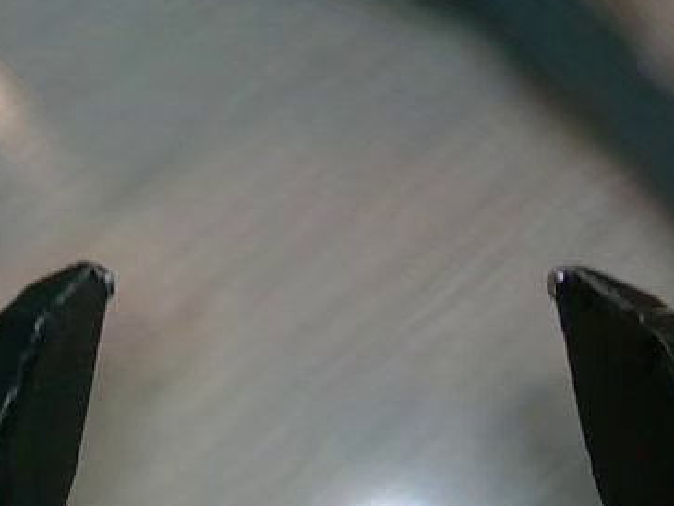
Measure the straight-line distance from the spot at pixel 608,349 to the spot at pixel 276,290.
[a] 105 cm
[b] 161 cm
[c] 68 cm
[c] 68 cm

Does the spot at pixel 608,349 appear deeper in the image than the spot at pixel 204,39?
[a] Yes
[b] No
[b] No

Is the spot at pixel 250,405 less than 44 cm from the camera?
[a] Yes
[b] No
[b] No

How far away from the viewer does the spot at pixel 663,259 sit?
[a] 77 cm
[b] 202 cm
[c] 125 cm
[a] 77 cm

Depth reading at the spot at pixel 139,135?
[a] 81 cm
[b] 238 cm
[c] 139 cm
[a] 81 cm

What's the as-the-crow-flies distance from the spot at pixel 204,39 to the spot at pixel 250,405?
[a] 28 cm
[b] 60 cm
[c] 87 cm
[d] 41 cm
[d] 41 cm

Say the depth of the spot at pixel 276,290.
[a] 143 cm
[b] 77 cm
[b] 77 cm

